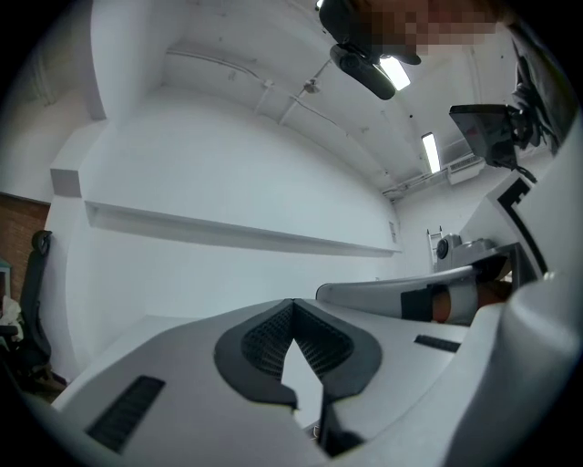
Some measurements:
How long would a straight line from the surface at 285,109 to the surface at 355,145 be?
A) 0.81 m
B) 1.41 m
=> B
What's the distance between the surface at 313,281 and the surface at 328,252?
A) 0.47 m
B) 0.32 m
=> A
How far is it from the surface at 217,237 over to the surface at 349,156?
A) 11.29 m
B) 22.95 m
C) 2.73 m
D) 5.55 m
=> C
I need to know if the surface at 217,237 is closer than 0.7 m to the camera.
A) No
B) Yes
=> A
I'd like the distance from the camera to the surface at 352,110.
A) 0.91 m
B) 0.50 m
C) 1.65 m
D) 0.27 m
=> C
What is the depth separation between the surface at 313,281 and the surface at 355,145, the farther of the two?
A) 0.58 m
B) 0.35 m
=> A
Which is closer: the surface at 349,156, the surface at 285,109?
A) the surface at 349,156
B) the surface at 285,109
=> B
